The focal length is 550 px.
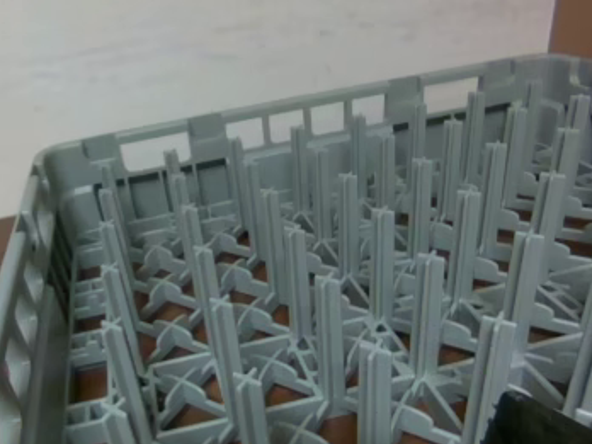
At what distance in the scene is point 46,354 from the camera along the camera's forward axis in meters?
0.298

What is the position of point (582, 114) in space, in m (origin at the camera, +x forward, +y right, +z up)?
(0.520, 0.241, 0.091)

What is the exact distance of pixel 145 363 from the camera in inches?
13.37

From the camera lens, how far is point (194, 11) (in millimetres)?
545

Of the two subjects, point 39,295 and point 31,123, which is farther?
point 31,123

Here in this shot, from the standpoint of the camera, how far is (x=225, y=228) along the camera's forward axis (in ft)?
1.596

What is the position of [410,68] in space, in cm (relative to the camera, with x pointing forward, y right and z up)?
(65.0, 12.4, 17.0)

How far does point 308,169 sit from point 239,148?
0.064m

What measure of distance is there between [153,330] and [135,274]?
78 millimetres

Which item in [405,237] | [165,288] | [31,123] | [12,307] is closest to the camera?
[12,307]

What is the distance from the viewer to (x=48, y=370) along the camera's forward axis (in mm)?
293

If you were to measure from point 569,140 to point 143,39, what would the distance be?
1.275 feet

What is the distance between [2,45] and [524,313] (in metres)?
0.491

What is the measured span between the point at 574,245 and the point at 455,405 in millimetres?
199

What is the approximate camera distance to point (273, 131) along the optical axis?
520 millimetres

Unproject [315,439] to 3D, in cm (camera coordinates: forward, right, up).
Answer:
(28.2, 0.9, -11.1)

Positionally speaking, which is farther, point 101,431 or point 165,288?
point 165,288

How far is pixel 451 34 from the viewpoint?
0.649 m

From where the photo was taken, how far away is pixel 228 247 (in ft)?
1.504

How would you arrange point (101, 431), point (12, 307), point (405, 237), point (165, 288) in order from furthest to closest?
1. point (405, 237)
2. point (165, 288)
3. point (101, 431)
4. point (12, 307)

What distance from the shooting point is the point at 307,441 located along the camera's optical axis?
284 millimetres

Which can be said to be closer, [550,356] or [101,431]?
[101,431]

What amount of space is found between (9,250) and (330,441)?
0.679 ft
